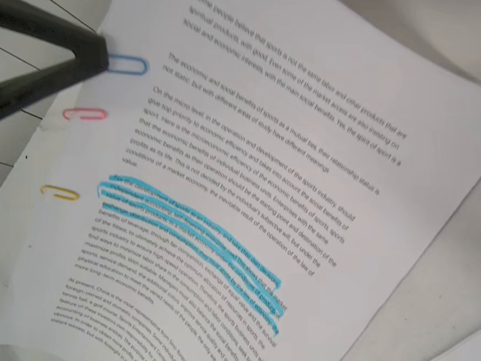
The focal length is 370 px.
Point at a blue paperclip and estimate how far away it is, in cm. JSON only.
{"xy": [128, 57], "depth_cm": 19.7}
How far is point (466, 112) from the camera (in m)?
0.195
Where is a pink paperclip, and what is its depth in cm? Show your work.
Location: (99, 114)
Edges: (62, 114), (107, 114)
Span in the image = 107 - 62 = 45 px
True span ≈ 2.5 cm
Depth = focal length · true span / span in the image = 370 · 2.5 / 45 = 20.6 cm
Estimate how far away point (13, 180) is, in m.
0.498
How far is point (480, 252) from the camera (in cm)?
17.6
